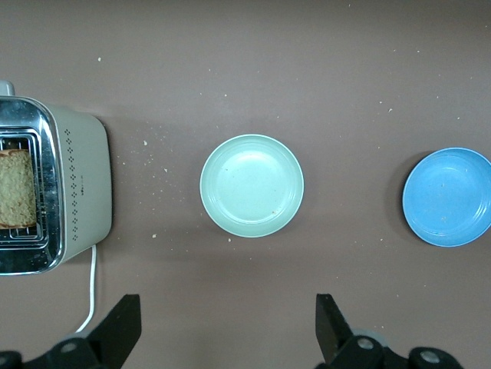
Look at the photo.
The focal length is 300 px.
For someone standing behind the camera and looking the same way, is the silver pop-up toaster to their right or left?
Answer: left
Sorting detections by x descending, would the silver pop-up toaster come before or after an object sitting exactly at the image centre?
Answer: after
